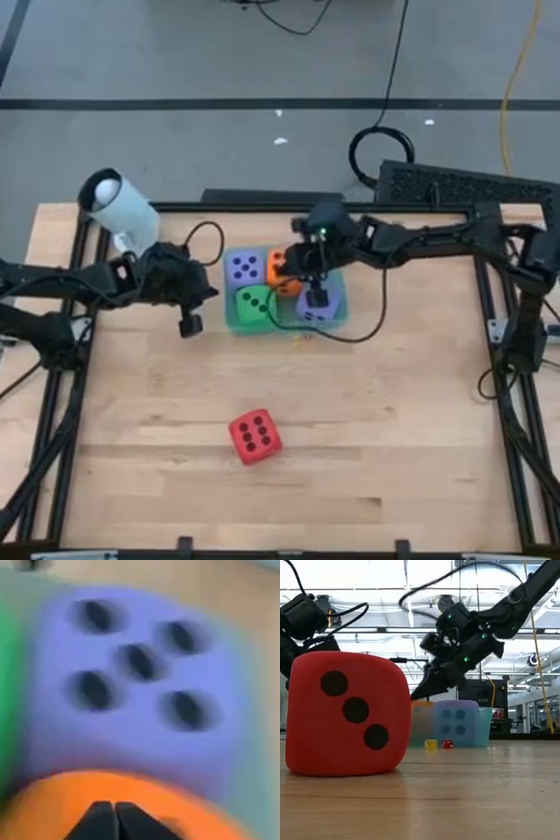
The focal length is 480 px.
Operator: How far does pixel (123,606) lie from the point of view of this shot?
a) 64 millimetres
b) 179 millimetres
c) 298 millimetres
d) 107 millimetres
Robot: b
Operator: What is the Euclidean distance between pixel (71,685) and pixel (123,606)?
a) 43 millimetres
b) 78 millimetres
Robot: a
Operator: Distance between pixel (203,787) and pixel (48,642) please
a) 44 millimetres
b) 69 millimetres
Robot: b
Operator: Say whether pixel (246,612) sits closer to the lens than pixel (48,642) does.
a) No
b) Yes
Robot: a
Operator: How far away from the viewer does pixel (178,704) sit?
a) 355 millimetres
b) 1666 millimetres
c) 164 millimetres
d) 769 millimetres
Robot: c
